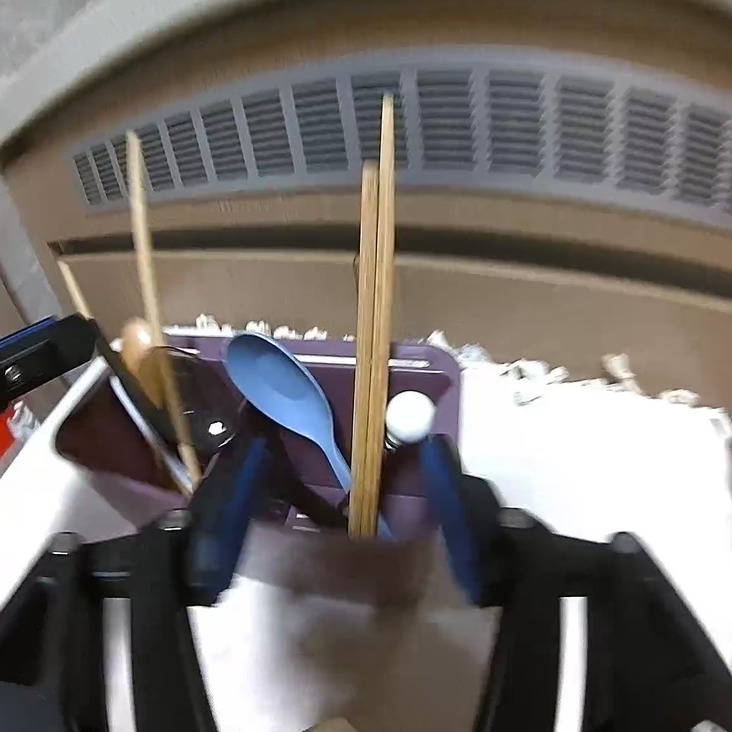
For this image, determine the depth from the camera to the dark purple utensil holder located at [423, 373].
15.6 cm
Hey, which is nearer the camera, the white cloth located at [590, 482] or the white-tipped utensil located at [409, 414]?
the white-tipped utensil
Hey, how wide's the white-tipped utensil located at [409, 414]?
1.8 cm
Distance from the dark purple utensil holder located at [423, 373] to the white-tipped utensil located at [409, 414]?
2.3 cm
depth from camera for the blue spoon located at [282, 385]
17.4 cm
